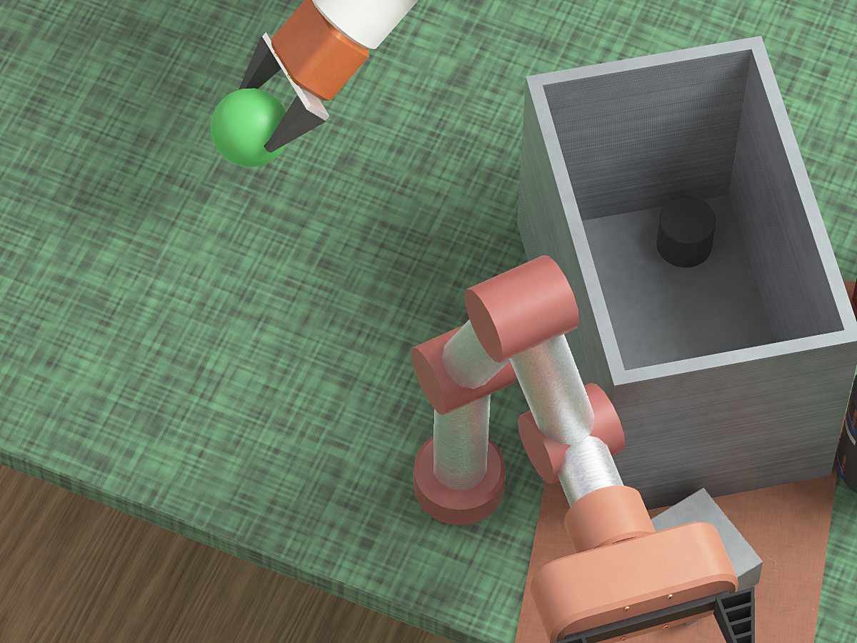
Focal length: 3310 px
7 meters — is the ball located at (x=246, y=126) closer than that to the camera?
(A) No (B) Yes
B
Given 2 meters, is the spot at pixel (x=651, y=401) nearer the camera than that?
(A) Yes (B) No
B
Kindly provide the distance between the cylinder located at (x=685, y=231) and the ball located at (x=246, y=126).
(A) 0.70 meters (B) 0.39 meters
B
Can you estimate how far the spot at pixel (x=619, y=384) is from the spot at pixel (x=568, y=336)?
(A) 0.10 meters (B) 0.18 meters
B
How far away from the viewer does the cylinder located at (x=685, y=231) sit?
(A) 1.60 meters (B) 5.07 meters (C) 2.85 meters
C
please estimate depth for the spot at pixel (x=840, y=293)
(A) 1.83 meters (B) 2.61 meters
B
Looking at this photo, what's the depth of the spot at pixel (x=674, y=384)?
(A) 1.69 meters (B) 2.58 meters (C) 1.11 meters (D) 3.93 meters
B
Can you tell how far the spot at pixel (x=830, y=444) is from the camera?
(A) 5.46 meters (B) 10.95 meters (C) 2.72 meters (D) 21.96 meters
C
